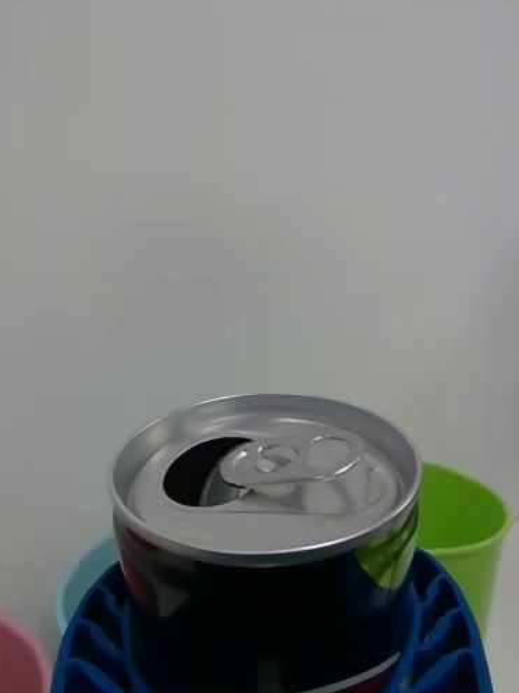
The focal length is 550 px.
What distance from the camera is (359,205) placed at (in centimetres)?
50.3

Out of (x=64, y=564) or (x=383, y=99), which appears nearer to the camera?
(x=64, y=564)

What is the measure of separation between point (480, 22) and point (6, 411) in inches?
22.29

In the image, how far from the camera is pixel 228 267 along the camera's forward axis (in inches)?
17.19

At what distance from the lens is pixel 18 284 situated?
352mm

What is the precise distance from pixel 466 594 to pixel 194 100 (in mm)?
391

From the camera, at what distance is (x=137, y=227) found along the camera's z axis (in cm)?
39.0

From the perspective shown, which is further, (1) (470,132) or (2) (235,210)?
(1) (470,132)

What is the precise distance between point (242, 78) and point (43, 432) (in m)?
0.296

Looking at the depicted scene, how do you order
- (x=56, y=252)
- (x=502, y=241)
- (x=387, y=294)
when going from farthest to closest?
(x=502, y=241) > (x=387, y=294) > (x=56, y=252)

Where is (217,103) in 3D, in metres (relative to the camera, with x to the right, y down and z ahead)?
(-0.031, -0.179, 0.412)

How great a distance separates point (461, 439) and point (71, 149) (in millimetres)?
538

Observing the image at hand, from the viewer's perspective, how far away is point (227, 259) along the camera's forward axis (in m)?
0.435

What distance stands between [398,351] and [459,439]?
178 mm

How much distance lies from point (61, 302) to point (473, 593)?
0.338 m

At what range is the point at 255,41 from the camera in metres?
0.421

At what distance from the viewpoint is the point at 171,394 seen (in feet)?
1.398

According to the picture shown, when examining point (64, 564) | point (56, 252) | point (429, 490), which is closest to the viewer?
point (56, 252)

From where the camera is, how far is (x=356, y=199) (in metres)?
0.501

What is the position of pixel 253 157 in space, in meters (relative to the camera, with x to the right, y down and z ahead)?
(-0.004, -0.147, 0.436)

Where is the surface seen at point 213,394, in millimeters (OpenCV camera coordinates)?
(-37, 40, 448)

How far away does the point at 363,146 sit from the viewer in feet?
1.626
